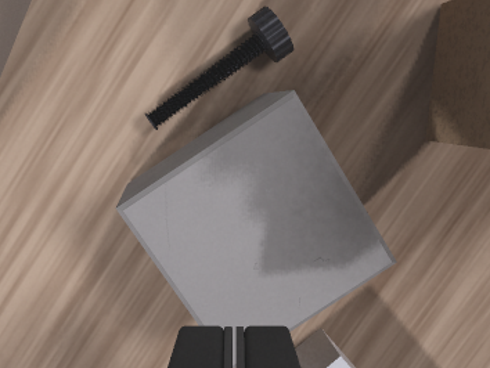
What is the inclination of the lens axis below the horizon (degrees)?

80 degrees

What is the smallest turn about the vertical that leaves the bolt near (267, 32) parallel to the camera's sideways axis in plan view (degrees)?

35 degrees

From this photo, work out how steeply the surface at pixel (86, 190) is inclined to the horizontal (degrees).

0 degrees

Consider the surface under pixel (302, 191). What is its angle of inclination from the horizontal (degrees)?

0 degrees

